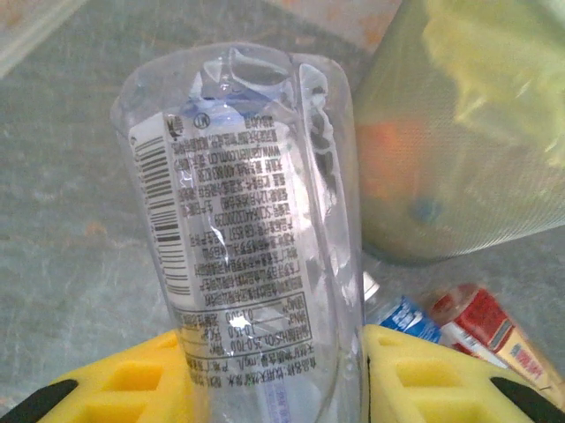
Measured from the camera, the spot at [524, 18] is 15.8 cm away.
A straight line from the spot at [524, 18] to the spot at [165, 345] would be 19.9 cm long.
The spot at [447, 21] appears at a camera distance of 18.1 cm.
